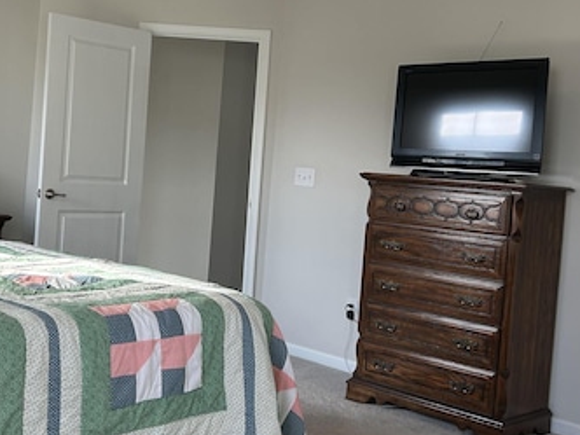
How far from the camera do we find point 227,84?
21.6ft

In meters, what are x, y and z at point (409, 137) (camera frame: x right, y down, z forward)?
(0.62, -0.42, 4.37)

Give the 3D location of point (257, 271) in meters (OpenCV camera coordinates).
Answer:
(-0.21, 0.35, 5.42)

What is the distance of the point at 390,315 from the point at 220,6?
90.8 inches

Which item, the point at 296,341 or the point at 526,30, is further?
the point at 296,341

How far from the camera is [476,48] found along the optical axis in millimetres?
4422

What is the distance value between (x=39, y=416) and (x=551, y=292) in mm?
2863

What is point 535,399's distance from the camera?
3.97 metres

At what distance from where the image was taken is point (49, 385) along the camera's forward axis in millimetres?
1761

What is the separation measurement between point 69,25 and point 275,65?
1.34 metres

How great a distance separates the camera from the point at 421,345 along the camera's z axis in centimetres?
402

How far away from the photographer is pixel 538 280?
3920 millimetres

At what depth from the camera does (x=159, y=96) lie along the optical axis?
6389mm

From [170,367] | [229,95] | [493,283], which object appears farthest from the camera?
[229,95]

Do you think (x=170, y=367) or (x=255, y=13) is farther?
(x=255, y=13)

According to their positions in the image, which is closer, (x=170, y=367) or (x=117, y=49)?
(x=170, y=367)

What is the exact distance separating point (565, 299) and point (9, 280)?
277 cm

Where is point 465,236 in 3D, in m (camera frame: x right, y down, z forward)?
(0.79, 0.08, 3.86)

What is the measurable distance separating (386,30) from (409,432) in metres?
2.25

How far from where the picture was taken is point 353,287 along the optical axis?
16.1ft

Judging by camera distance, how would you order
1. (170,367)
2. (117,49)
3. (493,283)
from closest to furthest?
1. (170,367)
2. (493,283)
3. (117,49)

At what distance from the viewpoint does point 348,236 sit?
4.96 m

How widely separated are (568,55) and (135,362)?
2.96 metres
